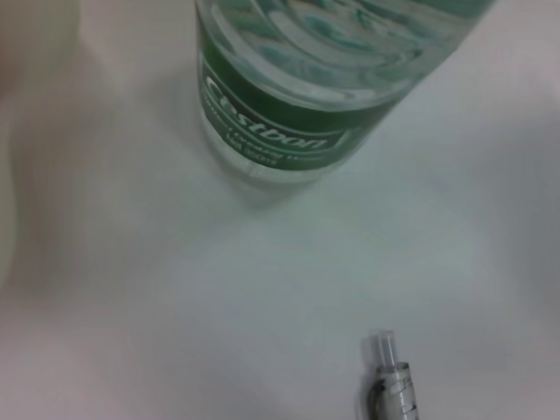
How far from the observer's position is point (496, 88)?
21.8 centimetres

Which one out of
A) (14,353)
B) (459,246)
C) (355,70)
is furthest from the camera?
(459,246)

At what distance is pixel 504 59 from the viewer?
0.723ft

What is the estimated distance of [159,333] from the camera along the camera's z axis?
18.6 centimetres

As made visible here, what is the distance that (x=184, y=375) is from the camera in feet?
0.607

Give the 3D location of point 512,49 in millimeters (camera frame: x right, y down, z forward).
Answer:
(92, -64, 221)

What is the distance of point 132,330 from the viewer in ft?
0.608

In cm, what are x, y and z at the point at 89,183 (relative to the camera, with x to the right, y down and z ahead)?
(-6.6, -0.9, 19.2)

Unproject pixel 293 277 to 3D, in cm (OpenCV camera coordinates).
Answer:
(0.5, 2.4, 19.5)

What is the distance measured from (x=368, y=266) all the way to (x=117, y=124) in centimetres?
10.3

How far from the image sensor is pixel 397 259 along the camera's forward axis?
20.1 centimetres

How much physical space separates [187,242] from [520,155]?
130mm

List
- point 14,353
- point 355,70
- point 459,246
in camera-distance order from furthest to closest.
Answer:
1. point 459,246
2. point 14,353
3. point 355,70

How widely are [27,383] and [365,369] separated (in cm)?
11.1

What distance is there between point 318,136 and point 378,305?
0.083 meters

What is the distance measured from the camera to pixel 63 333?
0.183 metres

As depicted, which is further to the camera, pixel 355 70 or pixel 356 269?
pixel 356 269

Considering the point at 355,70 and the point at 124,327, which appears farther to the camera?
the point at 124,327

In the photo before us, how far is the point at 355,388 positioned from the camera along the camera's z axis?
0.626 ft

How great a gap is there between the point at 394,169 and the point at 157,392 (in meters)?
0.115

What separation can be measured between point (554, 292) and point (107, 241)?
0.162 m

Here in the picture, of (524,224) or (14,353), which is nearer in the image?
(14,353)

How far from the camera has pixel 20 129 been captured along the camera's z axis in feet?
0.628
